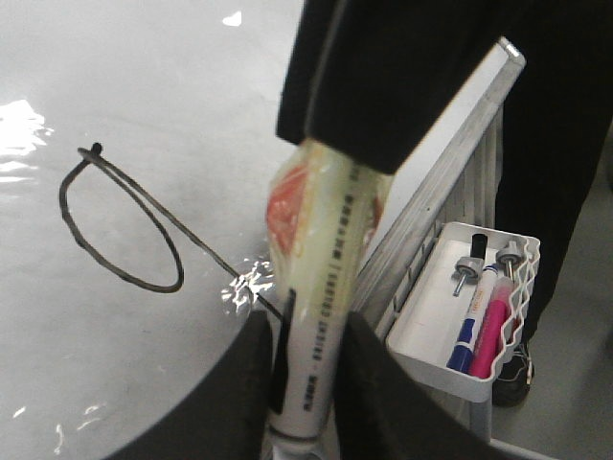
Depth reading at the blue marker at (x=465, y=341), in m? 0.411 meters
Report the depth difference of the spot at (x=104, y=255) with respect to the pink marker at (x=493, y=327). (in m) -0.236 meters
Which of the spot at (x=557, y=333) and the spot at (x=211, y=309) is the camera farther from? the spot at (x=557, y=333)
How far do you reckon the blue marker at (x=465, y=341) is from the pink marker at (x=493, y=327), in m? 0.030 meters
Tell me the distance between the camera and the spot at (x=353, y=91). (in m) 0.087 meters
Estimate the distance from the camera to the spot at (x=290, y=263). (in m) 0.112 meters
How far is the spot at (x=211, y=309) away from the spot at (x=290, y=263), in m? 0.096 meters
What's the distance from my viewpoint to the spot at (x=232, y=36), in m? 0.287 meters
